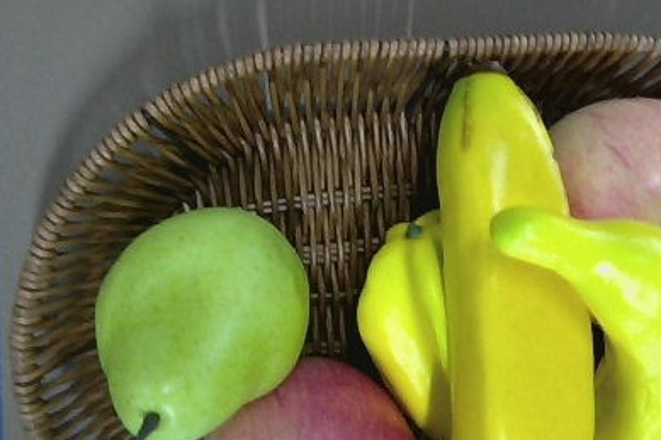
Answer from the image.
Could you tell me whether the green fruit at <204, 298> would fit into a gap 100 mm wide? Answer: yes
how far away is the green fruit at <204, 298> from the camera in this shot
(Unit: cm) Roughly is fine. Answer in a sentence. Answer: Looking through the camera, the green fruit at <204, 298> is about 25 cm away.
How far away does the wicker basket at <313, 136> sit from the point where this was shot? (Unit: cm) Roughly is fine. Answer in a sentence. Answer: The distance from the camera to the wicker basket at <313, 136> is 30 cm.
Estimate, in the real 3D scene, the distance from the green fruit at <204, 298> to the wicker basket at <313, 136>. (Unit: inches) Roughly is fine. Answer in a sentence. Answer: The Euclidean distance from the green fruit at <204, 298> to the wicker basket at <313, 136> measures 3 in.
